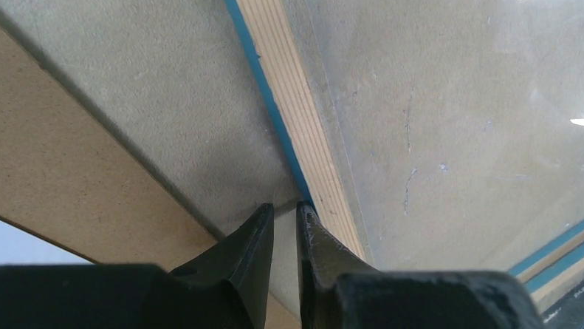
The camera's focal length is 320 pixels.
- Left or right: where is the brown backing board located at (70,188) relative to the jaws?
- Left.
